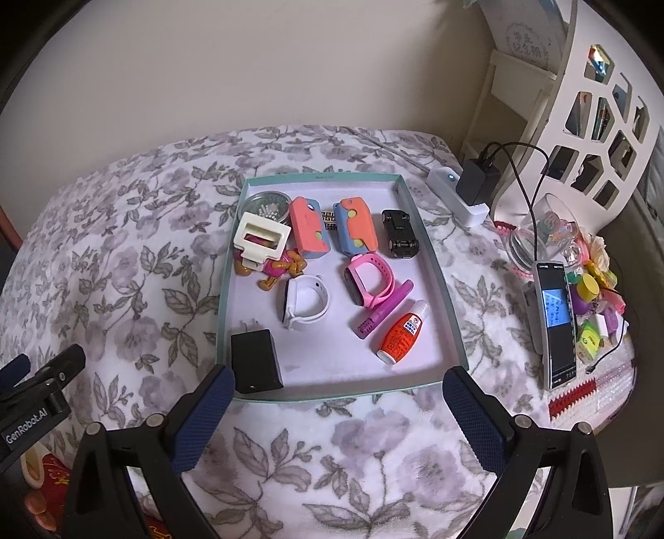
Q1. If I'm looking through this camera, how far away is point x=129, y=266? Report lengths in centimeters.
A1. I'd say 28 cm.

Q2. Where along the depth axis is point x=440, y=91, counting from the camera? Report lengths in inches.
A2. It's about 16 in away.

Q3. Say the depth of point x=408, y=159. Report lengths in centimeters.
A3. Close to 42 cm.

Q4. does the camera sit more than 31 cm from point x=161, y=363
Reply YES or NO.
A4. NO

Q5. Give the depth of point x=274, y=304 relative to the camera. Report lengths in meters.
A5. Point x=274, y=304 sits about 0.26 m away.

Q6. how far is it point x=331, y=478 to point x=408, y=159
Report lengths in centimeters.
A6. Straight line: 50 cm.

